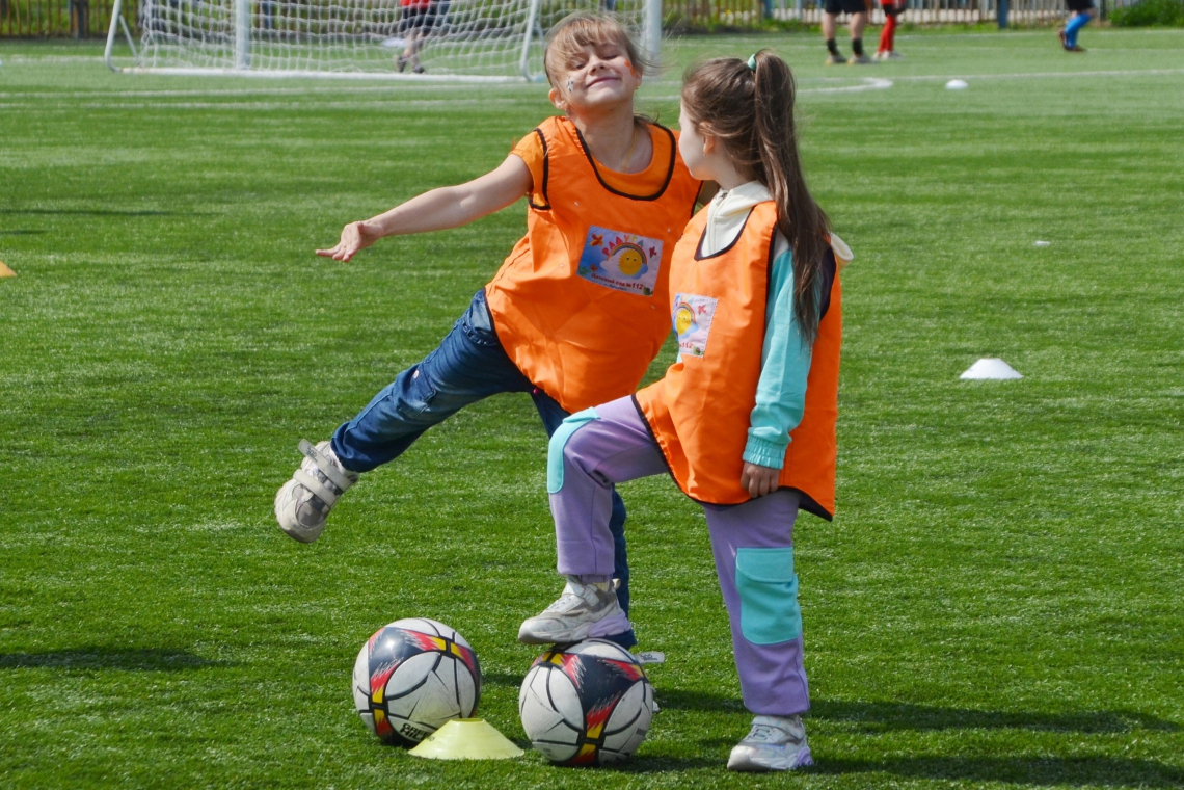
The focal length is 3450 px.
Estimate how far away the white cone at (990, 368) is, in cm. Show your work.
Edges: (960, 375), (1022, 376)
Actual size ≈ 24.0 cm
Size in pixels = √((1022 − 960)² + (376 − 375)²) = 62 px
Distance = focal length × actual size ÷ size in pixels = 3450 × 24.0 ÷ 62 = 1335.5 cm
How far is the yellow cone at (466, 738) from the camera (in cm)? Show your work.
Edges: (408, 751), (523, 751)
Actual size ≈ 21.5 cm
Size in pixels = 523 − 408 = 115 px
Distance = focal length × actual size ÷ size in pixels = 3450 × 21.5 ÷ 115 = 645.0 cm
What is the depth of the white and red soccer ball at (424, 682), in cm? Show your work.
Edges: (352, 682), (481, 682)
Actual size ≈ 24.6 cm
Size in pixels = 481 − 352 = 129 px
Distance = focal length × actual size ÷ size in pixels = 3450 × 24.6 ÷ 129 = 657.9 cm
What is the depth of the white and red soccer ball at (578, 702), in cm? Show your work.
Edges: (518, 702), (653, 702)
Actual size ≈ 25.0 cm
Size in pixels = 653 − 518 = 135 px
Distance = focal length × actual size ÷ size in pixels = 3450 × 25.0 ÷ 135 = 638.9 cm
